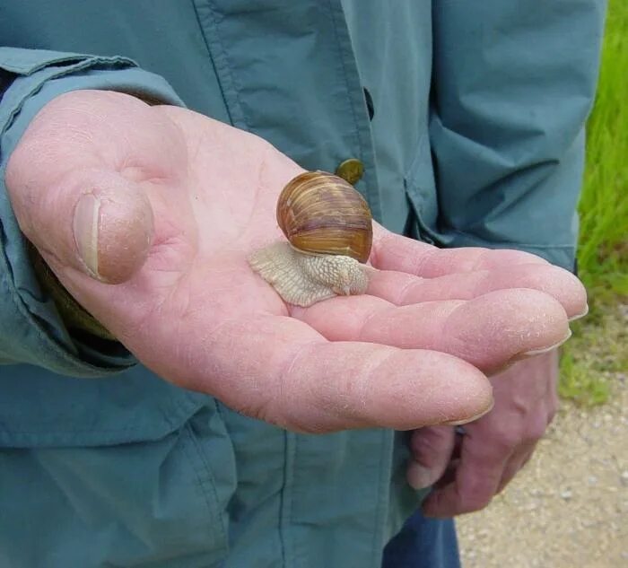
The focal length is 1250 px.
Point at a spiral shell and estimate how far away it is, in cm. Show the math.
Pixel: (326, 216)
Edges: (283, 190), (371, 244)
Size in pixels = sqrt((371 - 283)**2 + (244 - 190)**2) = 103 px
Real size ~ 3.8 cm
Depth = focal length * real size / size in pixels = 1250 * 3.8 / 103 = 46.1 cm
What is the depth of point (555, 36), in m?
0.519
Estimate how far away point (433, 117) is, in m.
0.549
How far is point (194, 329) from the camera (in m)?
0.375
